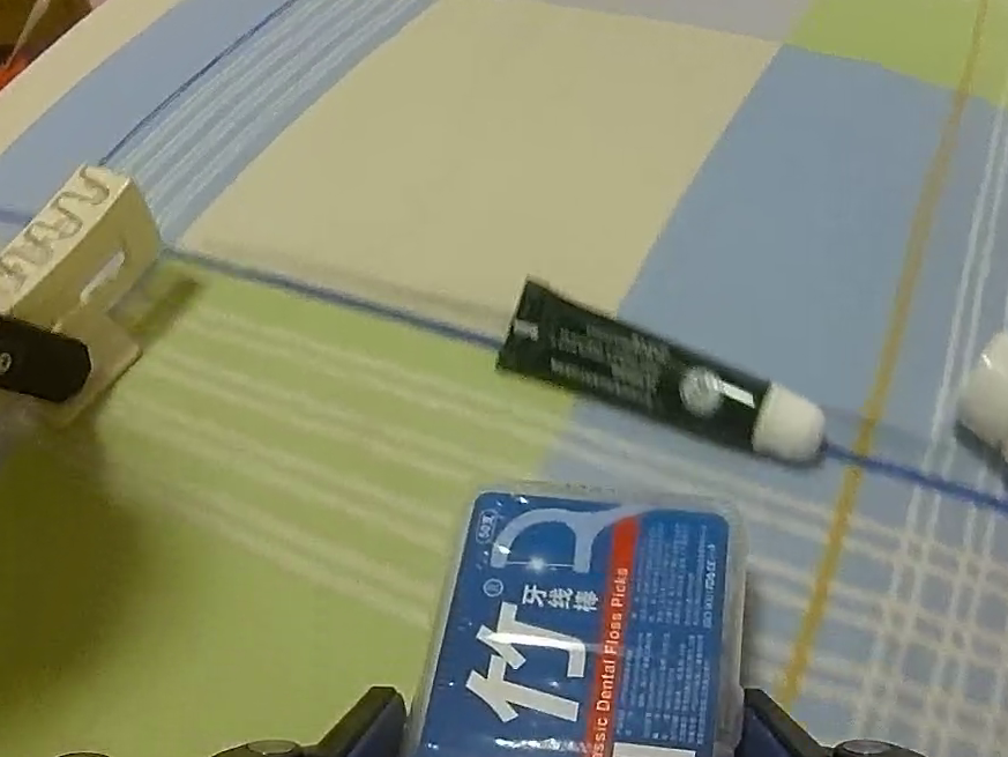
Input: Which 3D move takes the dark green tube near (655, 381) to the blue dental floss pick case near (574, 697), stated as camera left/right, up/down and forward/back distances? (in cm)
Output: Left 2.0 centimeters, down 5.8 centimeters and back 7.3 centimeters
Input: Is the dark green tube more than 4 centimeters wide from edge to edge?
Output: No
